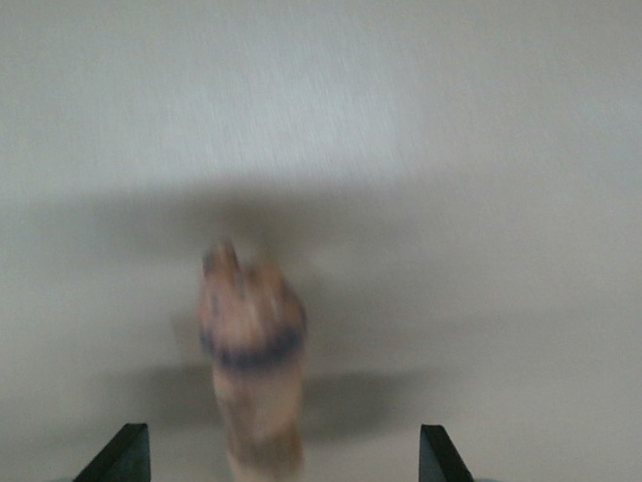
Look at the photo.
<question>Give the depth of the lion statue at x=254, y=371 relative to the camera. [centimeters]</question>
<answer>14.8 centimeters</answer>
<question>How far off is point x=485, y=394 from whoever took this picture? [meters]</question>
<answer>0.212 meters</answer>
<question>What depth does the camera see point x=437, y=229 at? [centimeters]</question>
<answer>19.8 centimeters</answer>
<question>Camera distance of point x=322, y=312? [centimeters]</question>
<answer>19.7 centimeters</answer>
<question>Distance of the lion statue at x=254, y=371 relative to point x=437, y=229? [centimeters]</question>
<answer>10.0 centimeters</answer>
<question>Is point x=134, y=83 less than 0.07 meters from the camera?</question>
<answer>Nope</answer>
